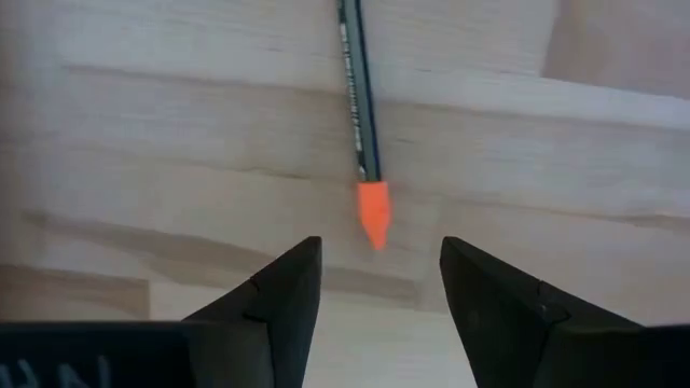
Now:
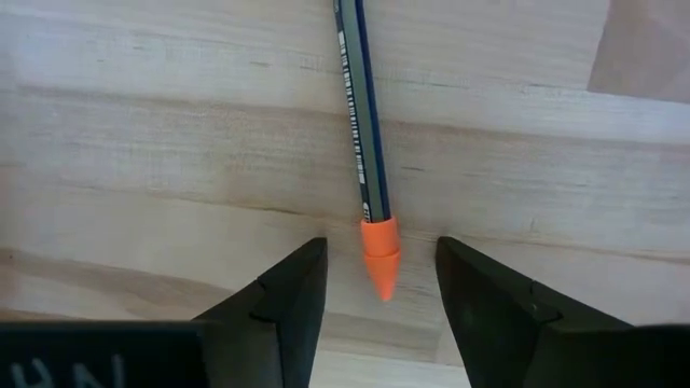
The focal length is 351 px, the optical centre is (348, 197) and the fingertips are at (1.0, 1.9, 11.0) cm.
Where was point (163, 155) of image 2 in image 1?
[183, 126]
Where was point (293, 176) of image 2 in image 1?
[298, 145]
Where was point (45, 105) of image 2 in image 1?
[83, 81]
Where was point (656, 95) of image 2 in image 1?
[592, 81]
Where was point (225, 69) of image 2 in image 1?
[239, 53]
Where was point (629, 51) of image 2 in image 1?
[570, 45]
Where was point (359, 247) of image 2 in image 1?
[355, 207]
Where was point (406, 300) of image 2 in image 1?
[396, 254]
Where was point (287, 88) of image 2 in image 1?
[293, 71]
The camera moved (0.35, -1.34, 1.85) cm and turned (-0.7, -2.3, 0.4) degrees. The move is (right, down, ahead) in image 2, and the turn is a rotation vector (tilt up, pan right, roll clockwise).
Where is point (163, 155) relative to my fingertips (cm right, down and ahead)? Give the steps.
Match in image 1: (183, 126)
Lens distortion: small
With the camera's turn undone = (183, 126) rotated by (0.7, 2.3, -0.4) degrees = (199, 124)
Parallax in x = 199 - 163 = 36 px
Pixels from centre = 199 - 348 = -149 px
Depth = (focal length * move right - pixels from centre * move ahead) / parallax = (351 * 0.35 - (-149) * 1.85) / 36 = (122.85 - (-275.65)) / 36 = 398.5 / 36 = 11.1 cm
Right of the camera = (x - centre x) * depth / focal length = (163 - 348) * 11.1 / 351 = -5.9 cm
Down from the camera = (y - centre y) * depth / focal length = (155 - 197) * 11.1 / 351 = -1.3 cm
From the fingertips = (right, down, depth) - fingertips = (-5.9, -1.3, 11.1) - (1.0, 1.9, 11.0) = (-6.9, -3.2, 0.1) cm
Between the fingers? no
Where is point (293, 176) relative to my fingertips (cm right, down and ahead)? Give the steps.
Match in image 1: (298, 145)
Lens distortion: small
With the camera's turn undone = (298, 145) rotated by (0.7, 2.3, -0.4) degrees = (312, 141)
Parallax in y = 141 - 176 = -35 px
Pixels from centre = 141 - 197 = -56 px
Depth = (focal length * move down - pixels from centre * move ahead) / parallax = (351 * (-1.34) - (-56) * 1.85) / (-35) = (-470.34 - (-103.6)) / (-35) = -366.74 / (-35) = 10.5 cm
Right of the camera = (x - centre x) * depth / focal length = (293 - 348) * 10.5 / 351 = -1.6 cm
Down from the camera = (y - centre y) * depth / focal length = (176 - 197) * 10.5 / 351 = -0.6 cm
From the fingertips = (right, down, depth) - fingertips = (-1.6, -0.6, 10.5) - (1.0, 1.9, 11.0) = (-2.6, -2.5, -0.5) cm
Between the fingers? no
